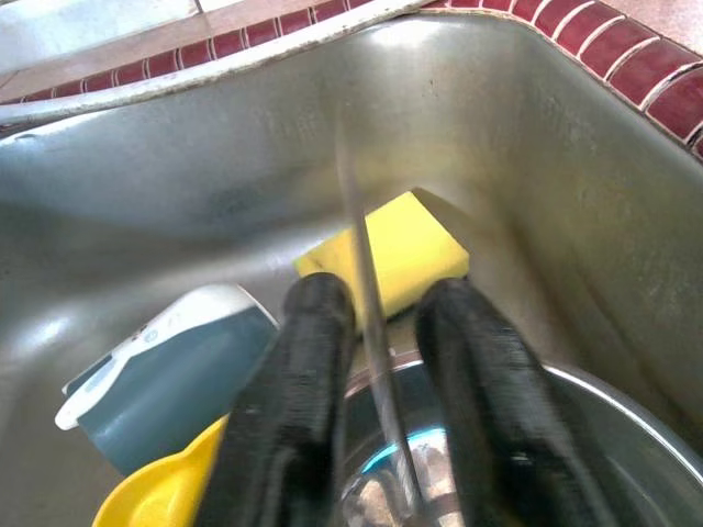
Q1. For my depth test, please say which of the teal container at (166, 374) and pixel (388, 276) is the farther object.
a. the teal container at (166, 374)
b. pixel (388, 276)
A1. b. pixel (388, 276)

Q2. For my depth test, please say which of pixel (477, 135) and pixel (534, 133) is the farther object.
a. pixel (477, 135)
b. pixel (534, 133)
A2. a. pixel (477, 135)

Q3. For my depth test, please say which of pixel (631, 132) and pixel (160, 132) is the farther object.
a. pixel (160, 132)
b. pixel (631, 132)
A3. a. pixel (160, 132)

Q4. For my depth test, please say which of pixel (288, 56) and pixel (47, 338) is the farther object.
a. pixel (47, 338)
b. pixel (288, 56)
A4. a. pixel (47, 338)

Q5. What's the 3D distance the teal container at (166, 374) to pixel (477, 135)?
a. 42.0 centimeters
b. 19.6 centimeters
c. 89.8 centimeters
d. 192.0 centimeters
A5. b. 19.6 centimeters

